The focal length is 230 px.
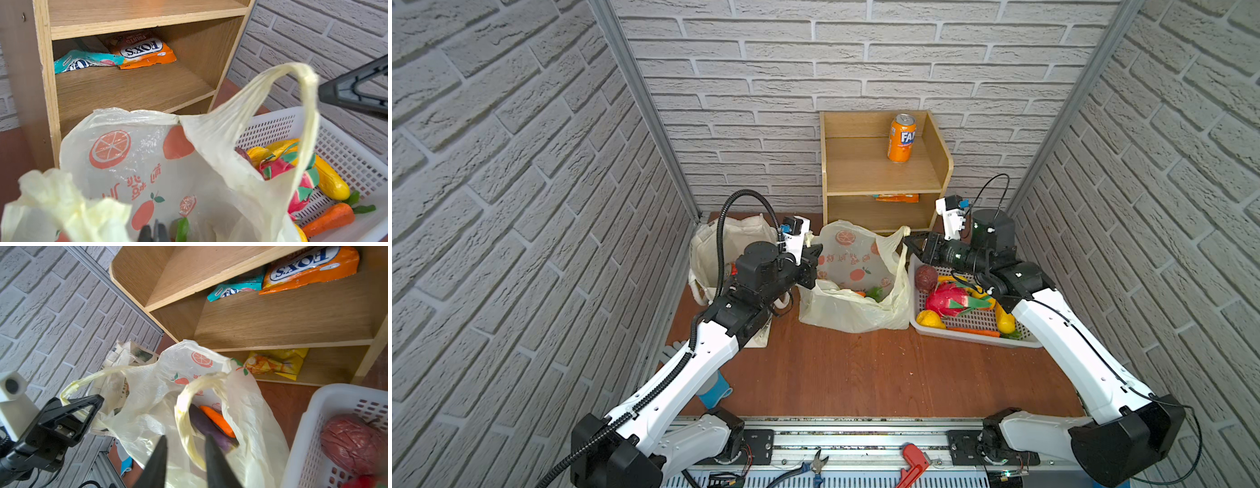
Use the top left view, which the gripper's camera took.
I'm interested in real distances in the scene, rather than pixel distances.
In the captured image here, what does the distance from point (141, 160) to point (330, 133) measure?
520 millimetres

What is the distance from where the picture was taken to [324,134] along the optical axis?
0.635 m

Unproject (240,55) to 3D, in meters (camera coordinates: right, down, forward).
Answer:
(0.165, -0.231, 0.895)

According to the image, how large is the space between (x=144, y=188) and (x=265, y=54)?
2.212 feet

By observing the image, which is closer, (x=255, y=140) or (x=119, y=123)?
(x=119, y=123)

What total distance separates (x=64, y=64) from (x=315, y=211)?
57.1cm

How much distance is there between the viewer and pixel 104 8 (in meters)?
0.230

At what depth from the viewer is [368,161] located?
57.8cm

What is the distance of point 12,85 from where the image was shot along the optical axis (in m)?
0.383

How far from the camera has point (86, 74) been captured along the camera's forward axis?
1.270ft

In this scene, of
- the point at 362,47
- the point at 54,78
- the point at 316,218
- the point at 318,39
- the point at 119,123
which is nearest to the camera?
the point at 54,78

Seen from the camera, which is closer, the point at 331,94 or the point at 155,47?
the point at 331,94

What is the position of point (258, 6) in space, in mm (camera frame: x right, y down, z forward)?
(206, -357, 792)

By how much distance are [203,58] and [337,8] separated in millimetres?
425

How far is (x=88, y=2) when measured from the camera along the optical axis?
8.99 inches

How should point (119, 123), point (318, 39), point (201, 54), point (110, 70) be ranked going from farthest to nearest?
point (318, 39) → point (201, 54) → point (110, 70) → point (119, 123)

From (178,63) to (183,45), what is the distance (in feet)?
0.122

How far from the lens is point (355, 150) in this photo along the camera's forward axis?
1.946 feet

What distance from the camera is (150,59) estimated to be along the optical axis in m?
0.466

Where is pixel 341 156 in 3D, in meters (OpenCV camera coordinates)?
(0.332, 0.074, 0.610)

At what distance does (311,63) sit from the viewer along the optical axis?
738 mm

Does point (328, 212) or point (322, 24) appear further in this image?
point (322, 24)

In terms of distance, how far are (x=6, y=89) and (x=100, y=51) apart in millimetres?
224
